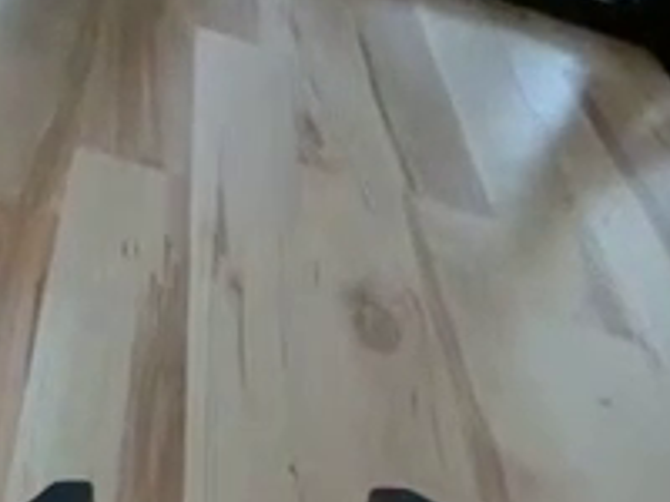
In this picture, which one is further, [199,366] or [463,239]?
[463,239]

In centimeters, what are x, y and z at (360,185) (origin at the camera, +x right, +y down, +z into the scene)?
(0.8, -2.5, 44.3)

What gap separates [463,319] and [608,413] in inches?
2.23

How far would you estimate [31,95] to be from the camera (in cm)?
39.8

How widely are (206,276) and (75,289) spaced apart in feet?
0.161

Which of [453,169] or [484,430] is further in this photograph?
[453,169]

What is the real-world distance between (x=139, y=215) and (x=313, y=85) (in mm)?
166

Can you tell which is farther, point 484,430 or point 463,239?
point 463,239

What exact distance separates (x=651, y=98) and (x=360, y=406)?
1.366ft

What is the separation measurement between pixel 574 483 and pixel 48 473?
0.165 m

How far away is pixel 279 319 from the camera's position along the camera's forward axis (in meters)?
0.346

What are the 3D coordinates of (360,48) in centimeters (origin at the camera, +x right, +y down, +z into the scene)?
(0.9, -9.9, 56.4)

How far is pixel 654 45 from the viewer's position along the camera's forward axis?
780mm

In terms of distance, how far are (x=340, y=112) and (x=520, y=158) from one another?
0.301ft

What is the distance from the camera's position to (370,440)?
1.039ft

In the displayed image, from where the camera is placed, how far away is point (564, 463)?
34.5 cm

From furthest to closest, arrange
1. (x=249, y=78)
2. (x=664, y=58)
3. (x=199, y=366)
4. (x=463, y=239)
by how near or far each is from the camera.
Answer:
(x=664, y=58) → (x=249, y=78) → (x=463, y=239) → (x=199, y=366)

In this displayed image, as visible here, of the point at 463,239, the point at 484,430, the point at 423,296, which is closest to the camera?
the point at 484,430

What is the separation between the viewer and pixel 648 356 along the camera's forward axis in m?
0.422

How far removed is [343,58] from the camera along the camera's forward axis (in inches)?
21.56

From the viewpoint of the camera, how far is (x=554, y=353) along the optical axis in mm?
397

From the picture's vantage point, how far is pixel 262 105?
0.469 meters

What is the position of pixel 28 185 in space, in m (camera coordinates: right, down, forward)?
(-0.101, -0.022, 0.350)
